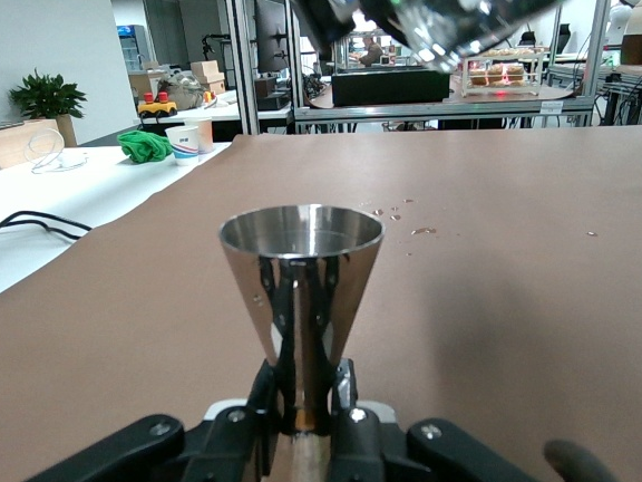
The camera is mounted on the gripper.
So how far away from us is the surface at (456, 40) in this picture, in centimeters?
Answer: approximately 28.4 cm
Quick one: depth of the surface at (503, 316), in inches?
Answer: approximately 15.0 in
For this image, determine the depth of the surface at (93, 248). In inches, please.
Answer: approximately 23.1 in
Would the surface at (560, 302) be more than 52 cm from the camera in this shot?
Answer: no
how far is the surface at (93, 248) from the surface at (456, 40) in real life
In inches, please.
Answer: approximately 20.4 in
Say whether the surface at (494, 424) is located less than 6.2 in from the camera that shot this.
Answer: no
